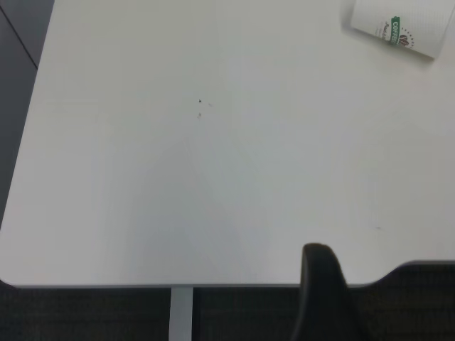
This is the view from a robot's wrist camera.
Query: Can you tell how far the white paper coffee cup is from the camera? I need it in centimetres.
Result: 54.3 centimeters.
